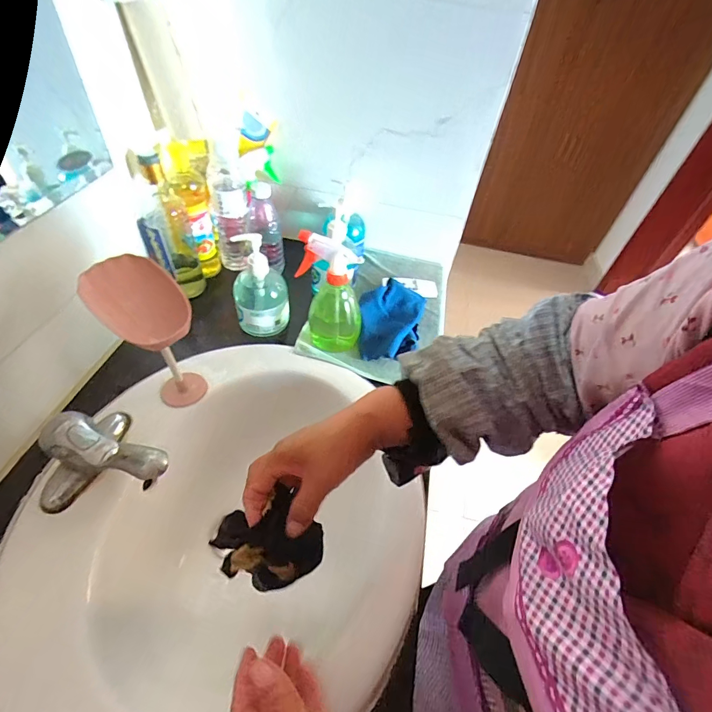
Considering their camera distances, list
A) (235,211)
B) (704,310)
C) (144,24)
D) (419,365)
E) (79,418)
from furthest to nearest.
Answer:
(235,211), (144,24), (79,418), (419,365), (704,310)

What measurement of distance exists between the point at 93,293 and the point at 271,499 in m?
0.291

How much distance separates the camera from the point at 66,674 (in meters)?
0.337

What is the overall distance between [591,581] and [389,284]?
547 millimetres

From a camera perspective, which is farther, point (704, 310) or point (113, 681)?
point (113, 681)

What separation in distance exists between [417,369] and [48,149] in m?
0.829

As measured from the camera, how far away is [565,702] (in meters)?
0.201

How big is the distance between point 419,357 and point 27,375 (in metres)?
0.475

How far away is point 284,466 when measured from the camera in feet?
1.095

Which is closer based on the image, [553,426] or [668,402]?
[668,402]

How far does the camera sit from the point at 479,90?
562mm

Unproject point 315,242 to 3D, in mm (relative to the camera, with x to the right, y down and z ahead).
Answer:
(-55, -152, 520)

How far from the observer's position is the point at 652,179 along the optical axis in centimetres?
166.6

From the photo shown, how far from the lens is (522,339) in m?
0.334

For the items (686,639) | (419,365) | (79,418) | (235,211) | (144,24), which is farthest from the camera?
(235,211)

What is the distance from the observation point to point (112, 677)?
0.344 meters

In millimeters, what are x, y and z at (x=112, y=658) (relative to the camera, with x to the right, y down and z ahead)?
(-225, 279, 356)

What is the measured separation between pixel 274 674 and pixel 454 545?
44.30 inches

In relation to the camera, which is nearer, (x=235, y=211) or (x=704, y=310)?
(x=704, y=310)

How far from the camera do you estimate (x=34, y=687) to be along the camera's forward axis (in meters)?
0.329

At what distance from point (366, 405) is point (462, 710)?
1.396 feet

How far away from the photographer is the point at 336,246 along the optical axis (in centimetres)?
51.9

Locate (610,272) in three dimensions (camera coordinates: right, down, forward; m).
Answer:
(1.373, -0.448, 2.086)
